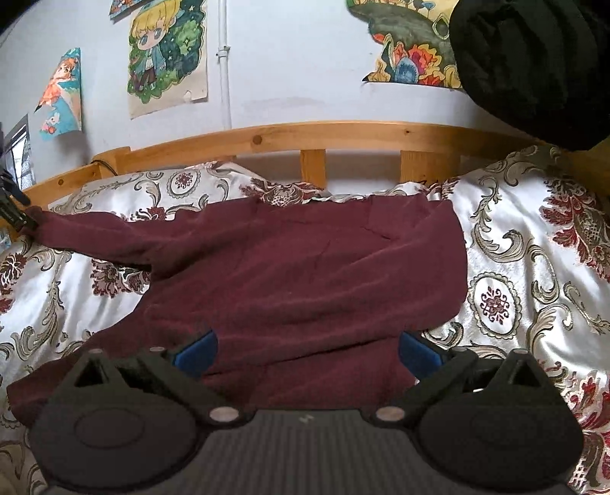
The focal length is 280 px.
What distance is the spot at (x=188, y=327) from the camera at? [centimeters]
27 centimeters
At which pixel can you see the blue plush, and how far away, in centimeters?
No blue plush visible
What depth does the camera see the patterned bedspread near (x=534, y=267) at? [centimeters]
24 centimeters
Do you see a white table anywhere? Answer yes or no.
No
